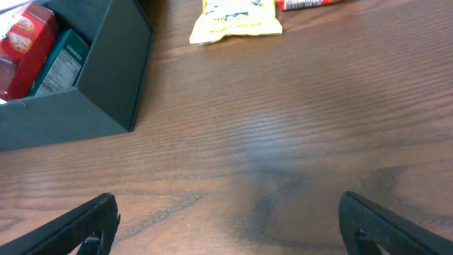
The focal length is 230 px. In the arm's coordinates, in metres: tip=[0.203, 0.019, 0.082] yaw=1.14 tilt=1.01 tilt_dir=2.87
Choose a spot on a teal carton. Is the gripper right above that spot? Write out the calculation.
Teal carton: at (55, 78)
Spot straight below the gripper: (256, 237)
Error right in the picture ~ -0.241 m
Error up in the picture ~ 0.186 m
Picture right, in the arm's axes = (cos(yaw), sin(yaw)) = (cos(1.14), sin(1.14)) = (0.418, 0.909)
Picture up, in the arm's axes = (-sin(yaw), cos(yaw)) = (-0.909, 0.418)
Move = error right * picture right + error up * picture up = -0.241 * (0.418, 0.909) + 0.186 * (-0.909, 0.418) = (-0.270, -0.141) m
Target = tip + move = (0.203, 0.019) + (-0.270, -0.141) = (-0.067, -0.122) m
Distance to move = sqrt((-0.270)**2 + (-0.141)**2) = 0.305 m
Lined up (within 0.02 m)? 0.305 >= 0.02, so no
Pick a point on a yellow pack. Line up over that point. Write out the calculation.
Yellow pack: at (231, 17)
Spot straight below the gripper: (256, 237)
Error right in the picture ~ -0.009 m
Error up in the picture ~ 0.238 m
Picture right, in the arm's axes = (cos(yaw), sin(yaw)) = (cos(1.14), sin(1.14)) = (0.418, 0.909)
Picture up, in the arm's axes = (-sin(yaw), cos(yaw)) = (-0.909, 0.418)
Move = error right * picture right + error up * picture up = -0.009 * (0.418, 0.909) + 0.238 * (-0.909, 0.418) = (-0.220, 0.091) m
Target = tip + move = (0.203, 0.019) + (-0.220, 0.091) = (-0.017, 0.110) m
Distance to move = sqrt((-0.220)**2 + 0.091**2) = 0.238 m
Lined up to begin with (within 0.02 m)? 0.238 >= 0.02, so no
